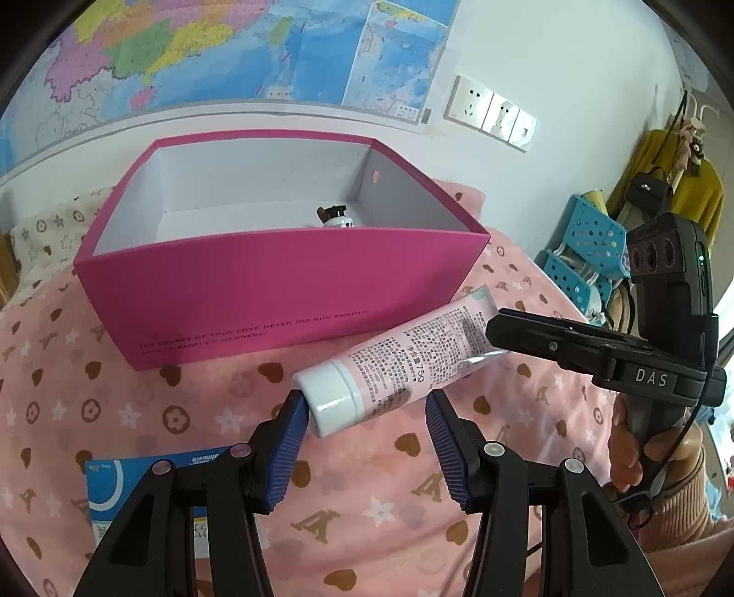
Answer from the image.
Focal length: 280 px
Which object has the greater depth, the pink box at (275, 294) or the pink tube at (404, 358)? Use a full sentence.
Of the two, the pink box at (275, 294) and the pink tube at (404, 358), the farther is the pink box.

dist the pink box at (275, 294) to the pink tube at (404, 358)? Use a full sentence.
From the pink box at (275, 294) to the pink tube at (404, 358) it is 8.9 cm.

Tell me the distance between the camera and the pink patterned cloth at (540, 432). Use a full sentence.
The depth of the pink patterned cloth at (540, 432) is 21.0 cm.

Work out whether the spot at (360, 316) or the spot at (410, 250) is the more distant one. Use a full sentence.
Out of the spot at (360, 316) and the spot at (410, 250), the one further from the camera is the spot at (360, 316).

Give me the depth of the spot at (340, 157). Use a full sentence.
From where the picture was taken, the spot at (340, 157) is about 33.5 cm away.

Is distance camera to the spot at (301, 358) smaller than 30 cm? Answer yes or no.
yes

How much extra depth does the spot at (557, 463) have over the spot at (182, 401)? Use a full sentence.
Relative to the spot at (182, 401), the spot at (557, 463) is further back by 3.0 cm.

